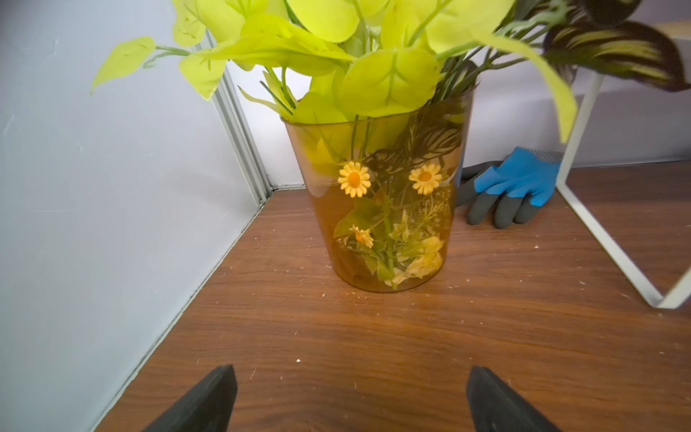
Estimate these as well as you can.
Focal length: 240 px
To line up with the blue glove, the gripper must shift right.
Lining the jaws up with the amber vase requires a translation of 2.6 cm right and 4.9 cm up.
